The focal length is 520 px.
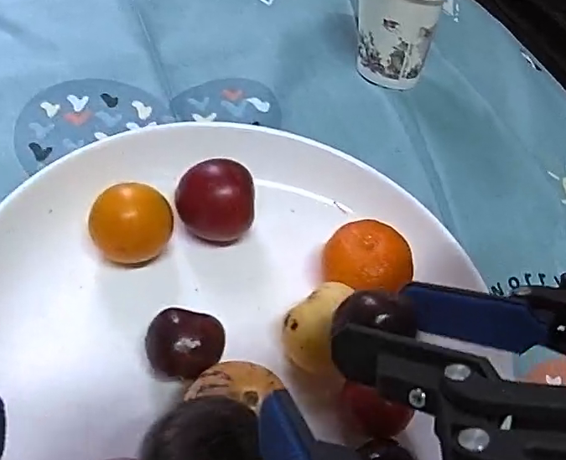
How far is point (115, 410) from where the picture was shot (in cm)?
19.0

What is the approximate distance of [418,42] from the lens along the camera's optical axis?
1.180ft

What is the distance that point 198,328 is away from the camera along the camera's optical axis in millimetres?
198

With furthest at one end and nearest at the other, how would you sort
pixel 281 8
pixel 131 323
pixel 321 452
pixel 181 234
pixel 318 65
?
pixel 281 8 > pixel 318 65 > pixel 181 234 > pixel 131 323 > pixel 321 452

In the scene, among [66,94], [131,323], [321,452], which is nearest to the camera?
[321,452]

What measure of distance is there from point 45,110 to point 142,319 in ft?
0.511

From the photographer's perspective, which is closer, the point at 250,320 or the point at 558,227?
the point at 250,320

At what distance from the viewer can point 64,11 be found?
349 millimetres

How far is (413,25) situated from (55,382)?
325mm

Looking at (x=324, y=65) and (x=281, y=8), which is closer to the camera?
(x=324, y=65)

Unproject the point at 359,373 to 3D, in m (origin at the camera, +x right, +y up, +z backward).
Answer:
(0.025, -0.043, -0.154)

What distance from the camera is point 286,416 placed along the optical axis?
0.108 m

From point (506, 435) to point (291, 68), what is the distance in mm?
316

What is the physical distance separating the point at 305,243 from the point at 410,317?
110 millimetres

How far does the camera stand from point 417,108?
0.379 metres

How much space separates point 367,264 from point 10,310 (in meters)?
0.158

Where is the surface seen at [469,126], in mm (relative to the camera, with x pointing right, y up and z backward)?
(151, 81, -384)

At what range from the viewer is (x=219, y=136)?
26.9 cm

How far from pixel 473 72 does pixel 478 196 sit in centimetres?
16.3

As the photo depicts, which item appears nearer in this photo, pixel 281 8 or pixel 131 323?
pixel 131 323

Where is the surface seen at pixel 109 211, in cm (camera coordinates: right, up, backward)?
(-7.4, 0.8, -21.1)

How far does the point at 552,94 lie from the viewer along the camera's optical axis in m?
0.450

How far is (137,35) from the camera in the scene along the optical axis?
34.5 centimetres
